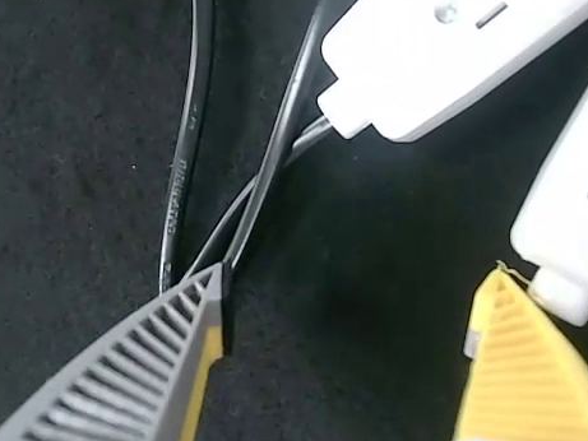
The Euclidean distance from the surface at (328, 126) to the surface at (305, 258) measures 1.3 inches.
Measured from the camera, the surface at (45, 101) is 6.4 inches away.
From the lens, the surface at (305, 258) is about 5.6 inches away.
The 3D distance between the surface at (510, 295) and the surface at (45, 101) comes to 5.2 inches.
